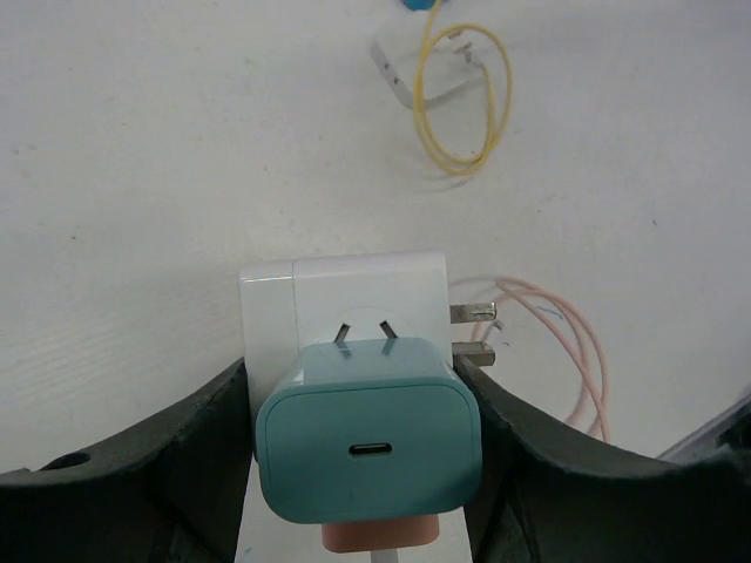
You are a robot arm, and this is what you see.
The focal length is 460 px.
A time-of-flight sensor at the camera times light round trips. Which gives the shorter round trip: the teal plug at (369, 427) or the white socket block at (296, 304)?
The teal plug
Suppose a depth sensor's output is colored so far things are bright and near things are dark. Which of the teal plug or the white socket block at (296, 304) shows up darker?
The teal plug
If the image is revealed gradually from the bottom up, which of the teal plug or the white socket block at (296, 304) appears last?
The white socket block
